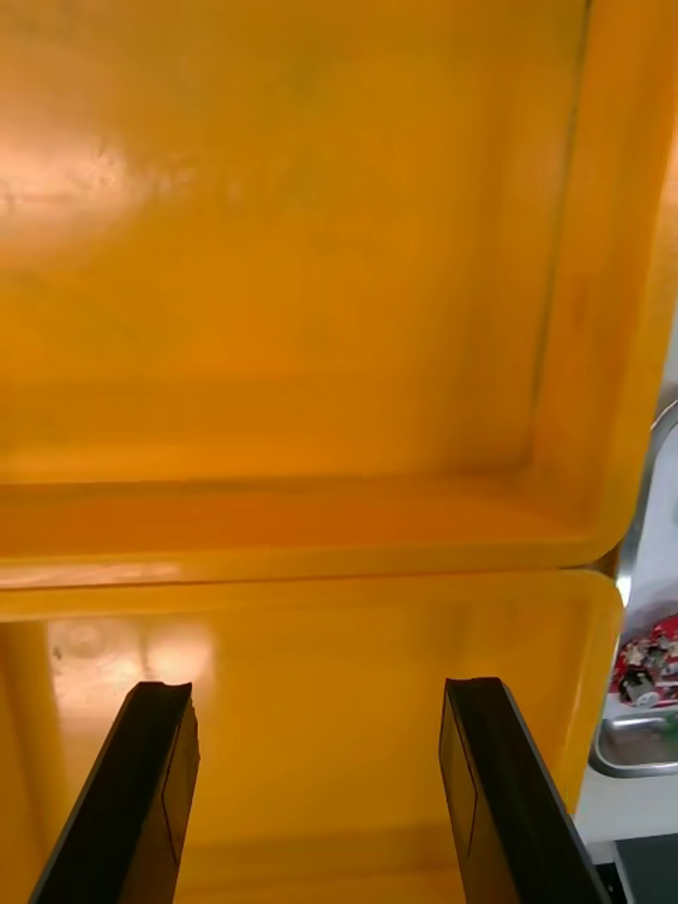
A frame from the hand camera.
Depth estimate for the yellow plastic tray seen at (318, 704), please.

Approximately 343 mm.

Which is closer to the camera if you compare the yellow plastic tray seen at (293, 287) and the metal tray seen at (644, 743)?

The yellow plastic tray sits closer.

